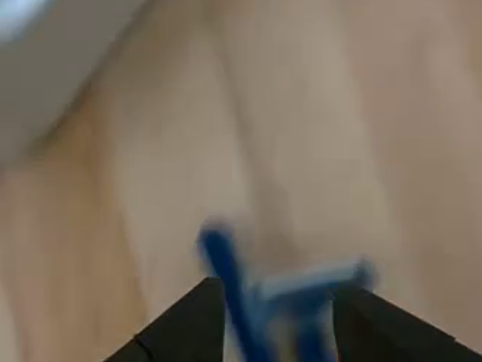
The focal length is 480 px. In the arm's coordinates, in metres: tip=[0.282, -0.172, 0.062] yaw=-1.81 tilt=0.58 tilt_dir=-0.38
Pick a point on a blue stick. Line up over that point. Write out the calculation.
Blue stick: pixel (254, 352)
Going straight down, the gripper lands at: (255, 306)
Gap right in the picture ≈ 0.000 m
Gap up in the picture ≈ -0.014 m
Picture right, in the arm's axes = (cos(yaw), sin(yaw)) = (cos(-1.81), sin(-1.81)) = (-0.237, -0.972)
Picture up, in the arm's axes = (-sin(yaw), cos(yaw)) = (0.972, -0.237)
Move = gap right · picture right + gap up · picture up = 0.000 · (-0.237, -0.972) + (-0.014) · (0.972, -0.237) = (-0.014, 0.003) m
New position = tip + move = (0.282, -0.172) + (-0.014, 0.003) = (0.268, -0.169) m
Length of the move = √((-0.014)² + 0.003²) = 0.014 m
Lined up before the move (within 0.02 m)? 0.014 < 0.02, so yes
